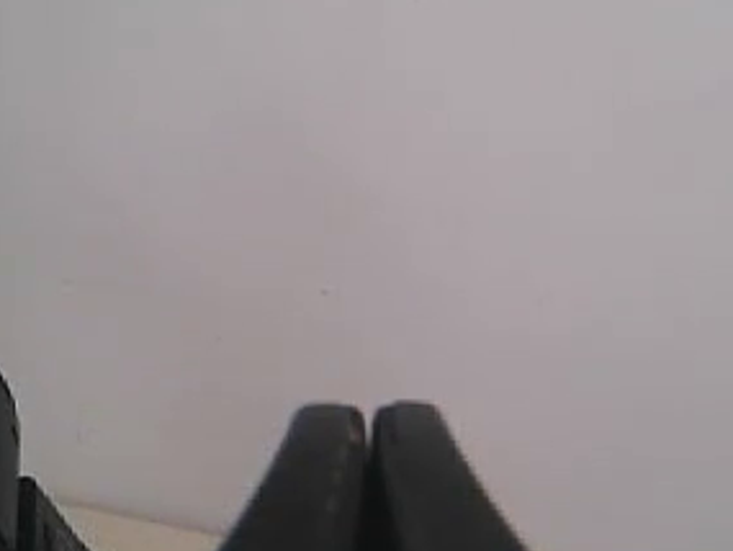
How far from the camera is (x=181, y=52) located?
0.699m

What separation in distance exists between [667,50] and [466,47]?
0.102 metres

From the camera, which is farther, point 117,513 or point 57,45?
point 117,513

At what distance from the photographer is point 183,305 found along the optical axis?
2.475ft

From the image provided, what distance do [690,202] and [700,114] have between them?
47 mm

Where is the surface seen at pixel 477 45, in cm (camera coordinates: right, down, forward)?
(5.8, -12.0, 65.5)

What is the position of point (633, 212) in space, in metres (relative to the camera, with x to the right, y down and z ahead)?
(0.140, -0.033, 0.664)

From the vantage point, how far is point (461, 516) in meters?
0.096

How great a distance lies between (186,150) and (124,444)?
0.196m

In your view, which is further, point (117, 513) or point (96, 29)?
point (117, 513)

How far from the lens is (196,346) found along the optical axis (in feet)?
2.499

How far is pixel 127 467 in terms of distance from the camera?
80.3cm

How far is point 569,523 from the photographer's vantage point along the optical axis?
0.735 metres

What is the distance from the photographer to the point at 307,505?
9.6cm

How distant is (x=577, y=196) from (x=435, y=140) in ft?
0.265

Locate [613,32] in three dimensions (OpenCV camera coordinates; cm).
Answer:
(12.5, -12.3, 63.4)

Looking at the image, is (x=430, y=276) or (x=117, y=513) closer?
(x=430, y=276)

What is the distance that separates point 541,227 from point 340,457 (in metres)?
0.585

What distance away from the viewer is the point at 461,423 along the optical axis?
733 millimetres

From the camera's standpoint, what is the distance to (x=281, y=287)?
734mm

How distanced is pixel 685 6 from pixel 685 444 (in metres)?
0.238
